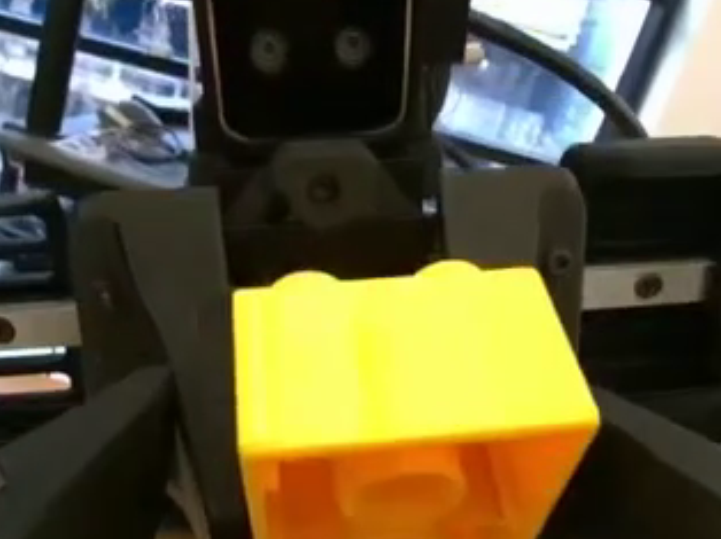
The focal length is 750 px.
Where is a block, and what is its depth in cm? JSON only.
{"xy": [412, 439], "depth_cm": 6.8}
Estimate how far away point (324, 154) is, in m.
0.177
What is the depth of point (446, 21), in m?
0.170
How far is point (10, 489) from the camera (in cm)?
6.9
